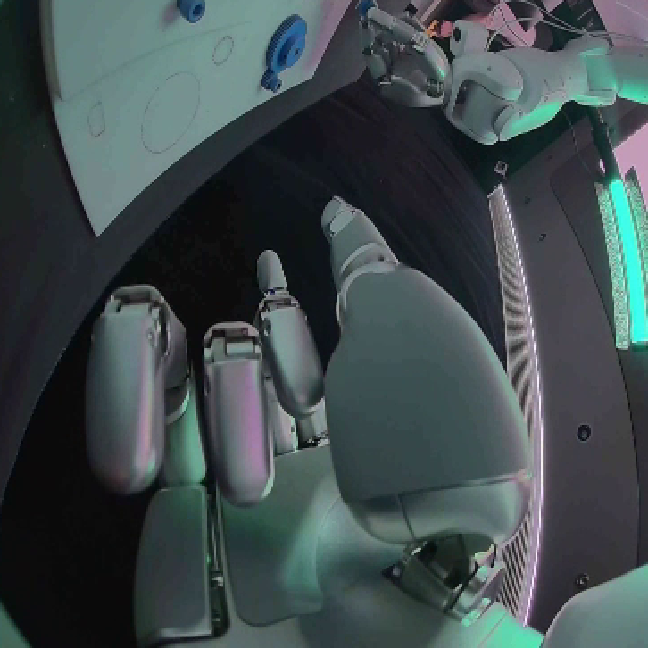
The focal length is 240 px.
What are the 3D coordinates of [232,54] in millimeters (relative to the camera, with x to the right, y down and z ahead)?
(-88, -197, 159)

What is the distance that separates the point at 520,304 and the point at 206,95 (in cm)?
191.8

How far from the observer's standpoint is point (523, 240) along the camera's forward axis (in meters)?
1.545

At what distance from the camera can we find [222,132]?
26.3 centimetres

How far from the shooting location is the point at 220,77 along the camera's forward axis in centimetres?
16.9

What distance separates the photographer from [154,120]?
138mm

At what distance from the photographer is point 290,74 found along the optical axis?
276mm

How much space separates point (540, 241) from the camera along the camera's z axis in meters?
1.361

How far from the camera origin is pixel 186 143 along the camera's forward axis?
196 mm

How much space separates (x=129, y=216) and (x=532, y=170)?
2961 millimetres

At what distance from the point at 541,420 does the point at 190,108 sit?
1.604 meters

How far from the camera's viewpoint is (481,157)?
2.197m

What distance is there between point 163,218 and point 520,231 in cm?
242.3

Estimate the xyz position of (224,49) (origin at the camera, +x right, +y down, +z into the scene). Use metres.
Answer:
(-0.091, -0.189, 0.145)

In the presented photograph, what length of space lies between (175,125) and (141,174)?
0.046 m

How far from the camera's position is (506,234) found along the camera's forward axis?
1778 millimetres

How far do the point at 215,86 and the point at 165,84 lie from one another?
6.5 centimetres

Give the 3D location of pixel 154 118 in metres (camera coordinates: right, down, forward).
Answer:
(-0.137, -0.127, 0.136)
